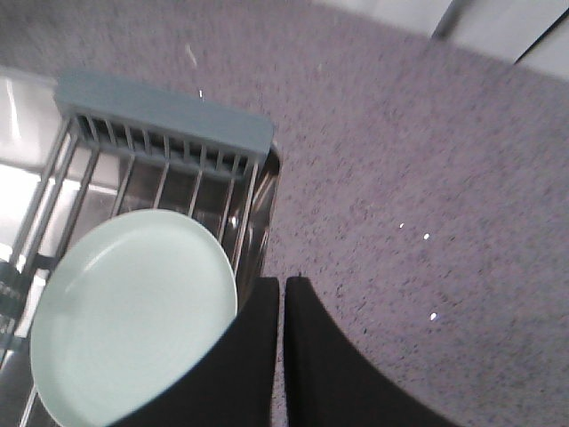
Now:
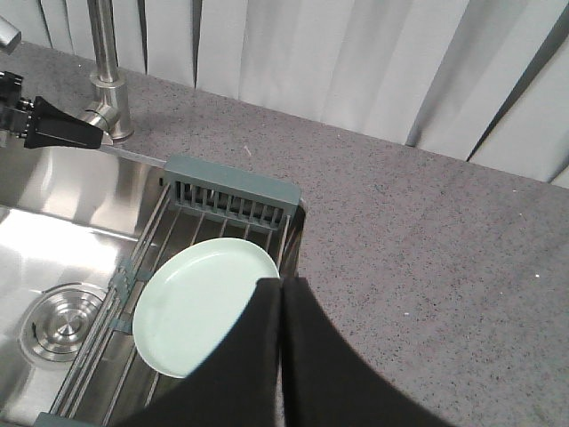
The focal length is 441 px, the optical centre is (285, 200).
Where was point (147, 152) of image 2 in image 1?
[24, 64]
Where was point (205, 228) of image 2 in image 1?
[137, 173]
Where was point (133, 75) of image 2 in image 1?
out of view
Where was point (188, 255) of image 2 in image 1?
[107, 234]
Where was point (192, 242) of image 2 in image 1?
[117, 200]
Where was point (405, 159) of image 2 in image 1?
[431, 63]
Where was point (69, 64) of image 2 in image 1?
out of view
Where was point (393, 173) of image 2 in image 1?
[411, 90]
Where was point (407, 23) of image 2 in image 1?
out of view
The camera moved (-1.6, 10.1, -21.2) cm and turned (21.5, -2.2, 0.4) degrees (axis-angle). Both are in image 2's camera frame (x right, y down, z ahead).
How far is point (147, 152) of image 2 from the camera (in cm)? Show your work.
Match in image 1: (24, 64)
Lens distortion: small
Without the rotation = (24, 64) rotated by (-21.5, 2.2, -0.4) degrees = (56, 236)
Shift in x = 56 - 147 = -91 px
Pixels from centre = 56 - 285 = -229 px
Depth = (focal length * move right - pixels from centre * move ahead) / shift = (441 * (-1.6) - (-229) * (-21.2)) / (-91) = (-705.6 - 4854.8) / (-91) = -5560.4 / (-91) = 61.1 cm
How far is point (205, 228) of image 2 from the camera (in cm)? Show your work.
Match in image 1: (137, 173)
Lens distortion: small
Without the rotation = (137, 173) rotated by (-21.5, 2.2, -0.4) degrees = (149, 344)
Shift in y = 344 - 228 = 116 px
Pixels from centre = 344 - 200 = 144 px
Depth = (focal length * move down - pixels from centre * move ahead) / shift = (441 * 10.1 - 144 * (-21.2)) / 116 = (4454.1 - (-3052.8)) / 116 = 7506.9 / 116 = 64.7 cm
